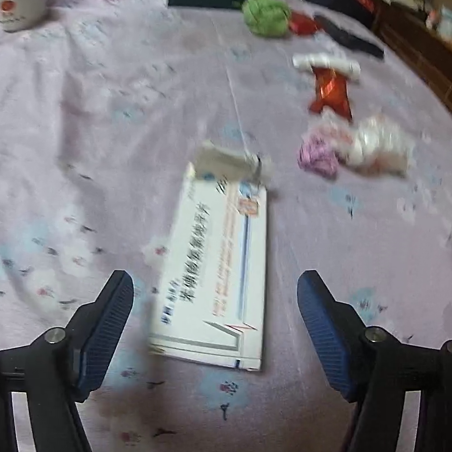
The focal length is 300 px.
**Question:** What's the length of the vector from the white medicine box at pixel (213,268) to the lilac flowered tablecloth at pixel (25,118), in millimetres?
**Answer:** Approx. 194 millimetres.

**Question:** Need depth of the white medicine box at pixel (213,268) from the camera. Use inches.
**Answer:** Approx. 6.3 inches.

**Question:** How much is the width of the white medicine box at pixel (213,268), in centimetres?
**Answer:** Approx. 5.6 centimetres.

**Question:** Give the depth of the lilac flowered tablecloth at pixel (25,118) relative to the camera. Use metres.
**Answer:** Approx. 0.204 metres.

